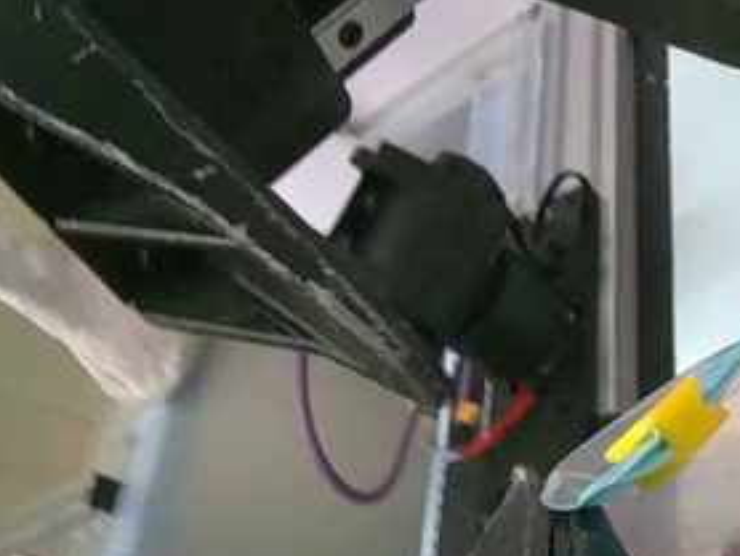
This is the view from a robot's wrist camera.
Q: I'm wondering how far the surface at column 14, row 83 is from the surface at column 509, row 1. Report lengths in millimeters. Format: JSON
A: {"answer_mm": 646}
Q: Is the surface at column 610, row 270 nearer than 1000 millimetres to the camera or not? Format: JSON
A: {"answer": true}
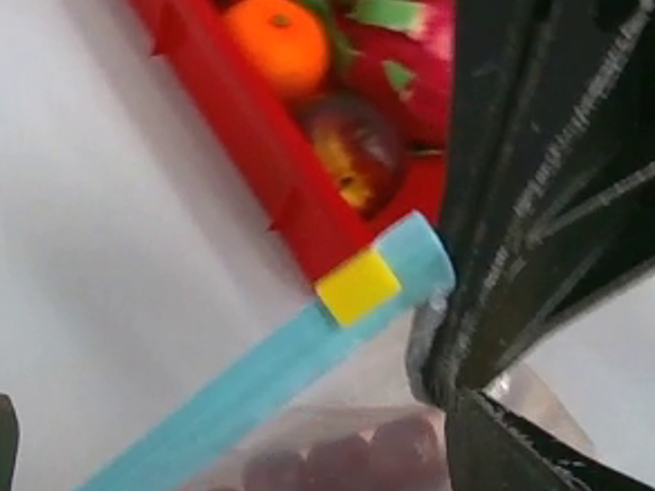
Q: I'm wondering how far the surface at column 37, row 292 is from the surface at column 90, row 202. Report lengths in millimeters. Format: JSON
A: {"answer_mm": 68}
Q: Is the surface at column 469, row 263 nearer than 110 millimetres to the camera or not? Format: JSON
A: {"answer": false}
